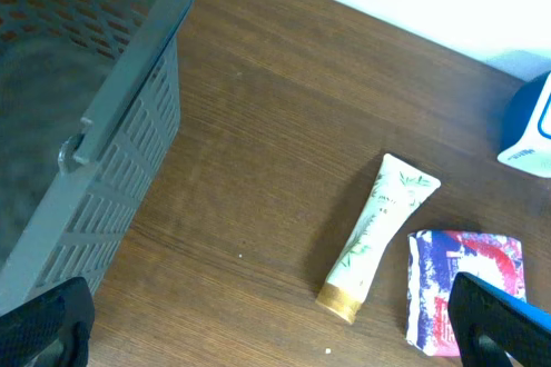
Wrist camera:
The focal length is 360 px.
(1) Say whether the arm needs to shift left or right to align with the tube near (402, 188).
Solution: right
(2) Tell me whether the jaws would still fall short of the tube near (402, 188) once pushed 50 cm along their axis. Yes or no?
Solution: no
